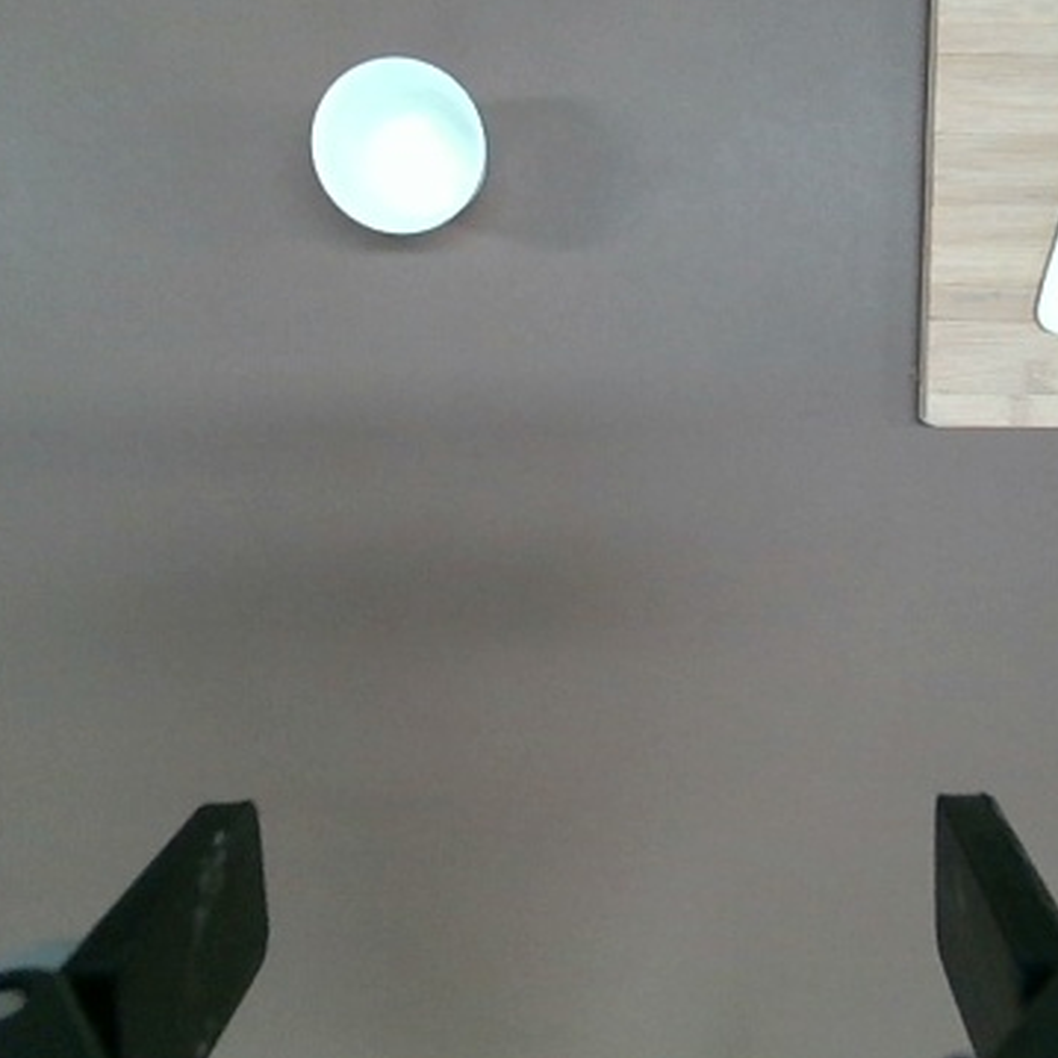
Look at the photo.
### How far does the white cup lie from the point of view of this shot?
0.569 m

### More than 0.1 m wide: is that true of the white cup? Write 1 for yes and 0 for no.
0

